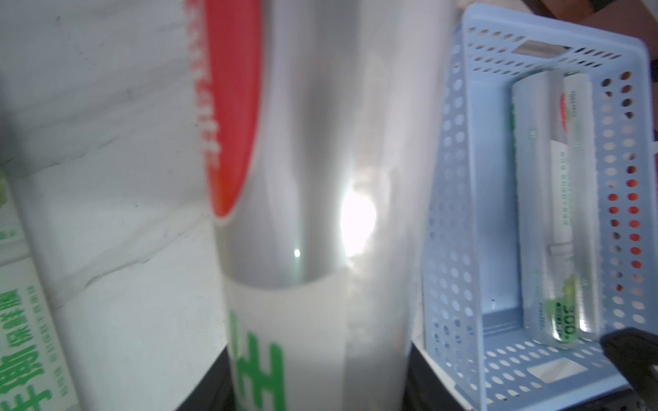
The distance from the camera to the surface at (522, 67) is 26.0cm.
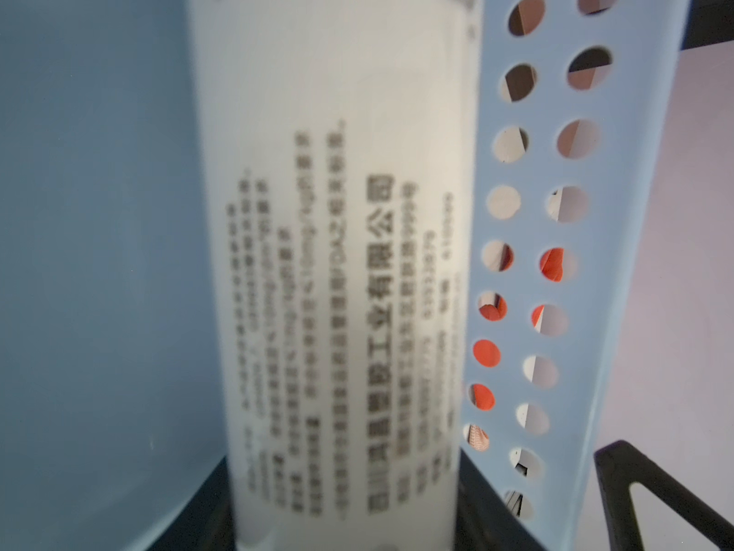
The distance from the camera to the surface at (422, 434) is 6.0cm.
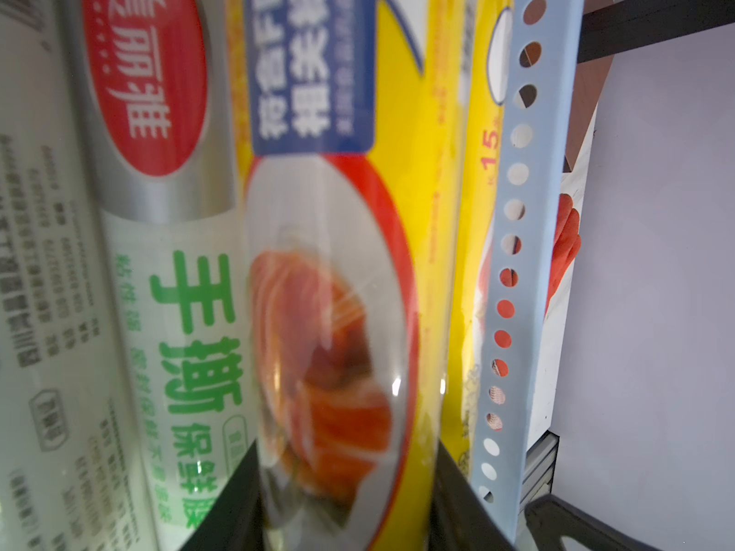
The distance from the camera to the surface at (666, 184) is 36.3cm.
